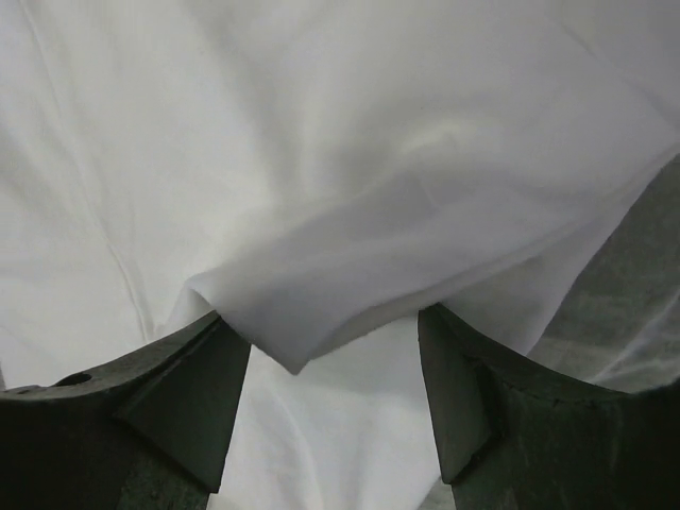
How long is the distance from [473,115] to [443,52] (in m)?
0.019

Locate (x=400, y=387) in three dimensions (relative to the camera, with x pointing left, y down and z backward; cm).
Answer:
(-2.0, 5.3, -16.6)

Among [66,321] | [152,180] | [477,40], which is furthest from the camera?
[66,321]

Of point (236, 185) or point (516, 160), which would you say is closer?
point (516, 160)

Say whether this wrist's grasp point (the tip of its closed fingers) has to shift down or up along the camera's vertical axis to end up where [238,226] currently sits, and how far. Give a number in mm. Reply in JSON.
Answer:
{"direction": "up", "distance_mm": 28}

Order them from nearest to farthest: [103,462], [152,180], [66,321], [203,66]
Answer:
1. [103,462]
2. [203,66]
3. [152,180]
4. [66,321]

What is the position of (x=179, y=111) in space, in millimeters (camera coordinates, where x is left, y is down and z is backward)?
(56, -46, -136)

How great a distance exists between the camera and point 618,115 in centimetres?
10.8

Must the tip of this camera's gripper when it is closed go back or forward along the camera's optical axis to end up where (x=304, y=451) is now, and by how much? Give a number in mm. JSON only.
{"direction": "forward", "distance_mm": 51}

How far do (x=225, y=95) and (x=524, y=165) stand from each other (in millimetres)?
92

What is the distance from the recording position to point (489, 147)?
11.8 centimetres

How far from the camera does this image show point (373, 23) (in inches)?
4.32

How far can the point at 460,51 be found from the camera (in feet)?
0.357

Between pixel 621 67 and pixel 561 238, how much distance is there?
48 millimetres

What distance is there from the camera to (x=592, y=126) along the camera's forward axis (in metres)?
0.110

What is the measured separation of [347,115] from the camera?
0.123 m

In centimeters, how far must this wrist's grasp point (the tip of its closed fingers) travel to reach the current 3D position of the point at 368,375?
3.8

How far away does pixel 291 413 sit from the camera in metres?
0.192

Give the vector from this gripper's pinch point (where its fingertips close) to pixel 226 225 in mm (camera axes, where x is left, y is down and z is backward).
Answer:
(39, -28, -2)

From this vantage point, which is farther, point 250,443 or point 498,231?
point 250,443

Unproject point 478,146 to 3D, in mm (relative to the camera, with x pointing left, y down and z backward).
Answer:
(-37, -30, -119)

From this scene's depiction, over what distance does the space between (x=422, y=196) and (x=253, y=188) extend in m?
0.057

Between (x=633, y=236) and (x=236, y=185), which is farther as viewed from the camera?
(x=236, y=185)

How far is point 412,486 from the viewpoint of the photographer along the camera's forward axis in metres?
0.187

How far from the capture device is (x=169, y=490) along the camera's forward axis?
0.082 m

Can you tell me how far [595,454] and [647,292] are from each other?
109 millimetres

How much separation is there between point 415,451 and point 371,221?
10.7cm
